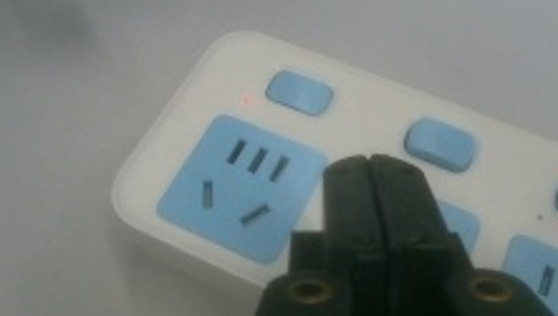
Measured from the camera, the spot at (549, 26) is 19.9 centimeters away.
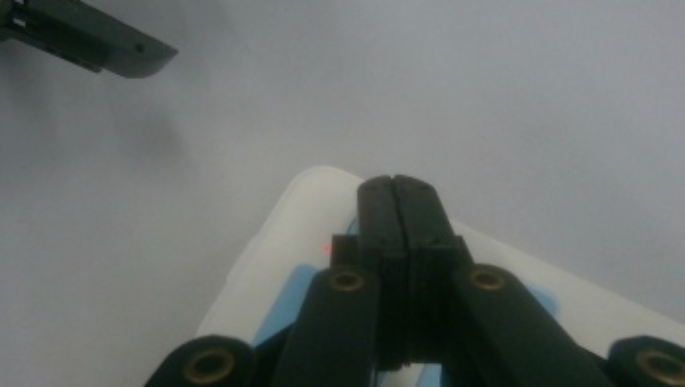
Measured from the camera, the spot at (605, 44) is 18.6 centimeters away.
